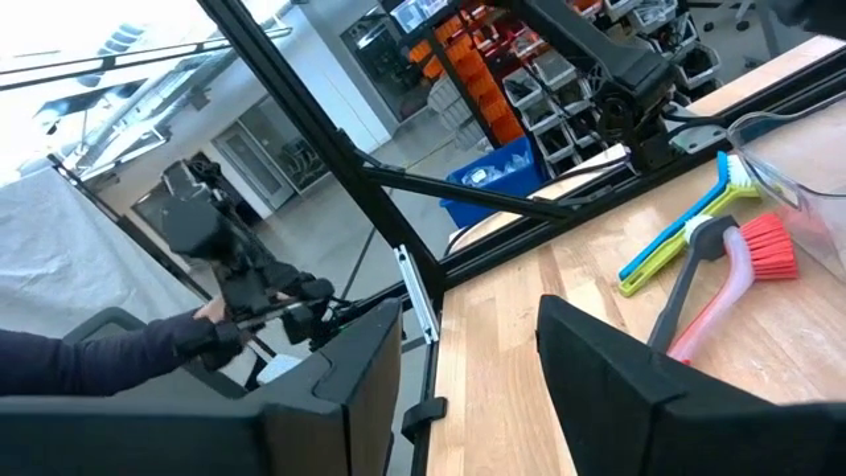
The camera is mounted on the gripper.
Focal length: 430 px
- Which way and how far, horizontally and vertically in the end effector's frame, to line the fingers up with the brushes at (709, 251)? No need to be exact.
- Go 26 centimetres right and 10 centimetres down.
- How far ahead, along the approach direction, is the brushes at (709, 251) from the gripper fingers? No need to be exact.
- 29 centimetres from the fingertips.
